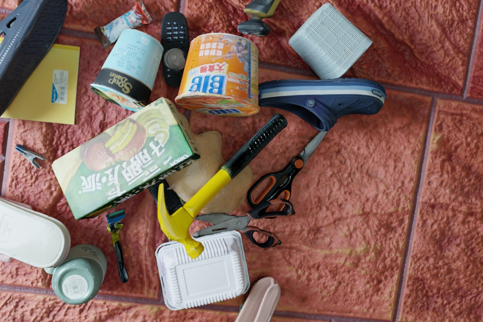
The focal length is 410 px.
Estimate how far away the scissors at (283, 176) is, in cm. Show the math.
Opposite edges: (247, 193), (327, 132)
Actual size across the view ≈ 20.1 cm
Size in pixels = √((327 - 247)² + (193 - 132)²) = 101 px
Depth = focal length · actual size / size in pixels = 410 · 20.1 / 101 = 81.6 cm
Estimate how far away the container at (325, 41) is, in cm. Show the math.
Opposite edges: (305, 21), (352, 65)
Actual size across the view ≈ 12.0 cm
Size in pixels = √((352 - 305)² + (65 - 21)²) = 64 px
Depth = focal length · actual size / size in pixels = 410 · 12.0 / 64 = 76.9 cm
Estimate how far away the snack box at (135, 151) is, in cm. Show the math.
Opposite edges: (63, 194), (187, 125)
Actual size across the view ≈ 24.8 cm
Size in pixels = √((187 - 63)² + (194 - 125)²) = 142 px
Depth = focal length · actual size / size in pixels = 410 · 24.8 / 142 = 71.6 cm
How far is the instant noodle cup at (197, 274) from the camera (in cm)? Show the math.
Opposite edges: (159, 278), (246, 261)
Actual size across the view ≈ 16.9 cm
Size in pixels = √((246 - 159)² + (278 - 261)²) = 89 px
Depth = focal length · actual size / size in pixels = 410 · 16.9 / 89 = 77.9 cm
